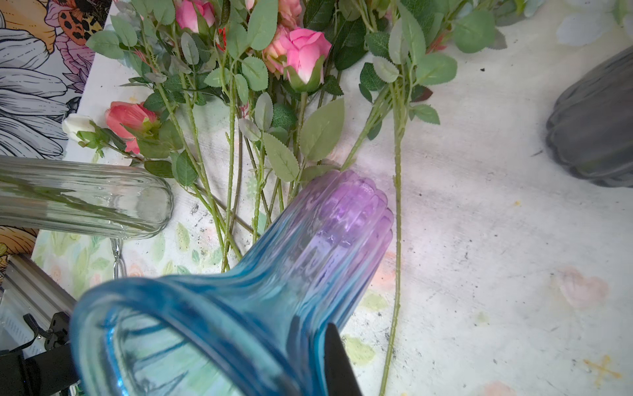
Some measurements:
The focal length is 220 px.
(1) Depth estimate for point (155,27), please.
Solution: 12.7 inches.
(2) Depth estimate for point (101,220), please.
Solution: 11.2 inches.
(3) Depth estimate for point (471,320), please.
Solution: 9.1 inches.
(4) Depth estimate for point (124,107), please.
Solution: 13.4 inches.
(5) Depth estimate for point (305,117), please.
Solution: 11.8 inches.
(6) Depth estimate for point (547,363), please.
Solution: 8.3 inches.
